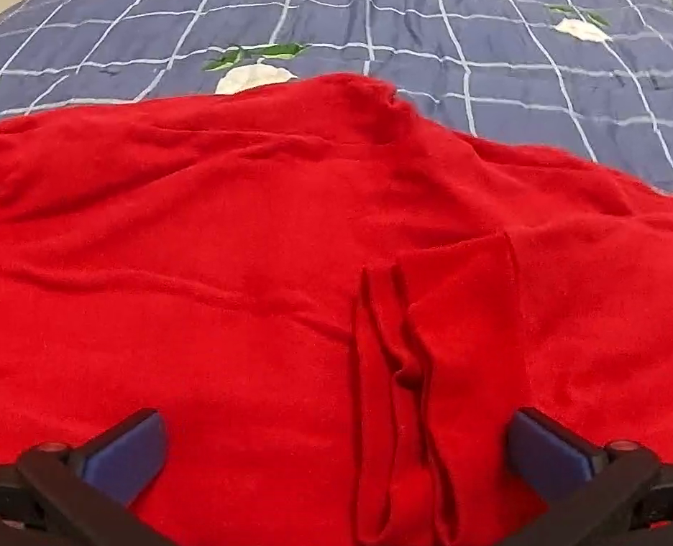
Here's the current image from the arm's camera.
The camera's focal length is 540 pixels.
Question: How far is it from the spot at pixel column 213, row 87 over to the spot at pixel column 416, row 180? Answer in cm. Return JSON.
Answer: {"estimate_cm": 14.8}

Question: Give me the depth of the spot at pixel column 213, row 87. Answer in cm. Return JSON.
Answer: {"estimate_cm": 28.9}

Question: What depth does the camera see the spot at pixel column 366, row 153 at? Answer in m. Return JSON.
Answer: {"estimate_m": 0.224}

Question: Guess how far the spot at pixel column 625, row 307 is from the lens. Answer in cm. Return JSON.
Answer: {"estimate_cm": 17.4}

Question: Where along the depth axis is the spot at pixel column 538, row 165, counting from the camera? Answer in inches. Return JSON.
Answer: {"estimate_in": 8.7}

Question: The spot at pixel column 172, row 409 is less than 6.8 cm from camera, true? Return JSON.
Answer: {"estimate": false}

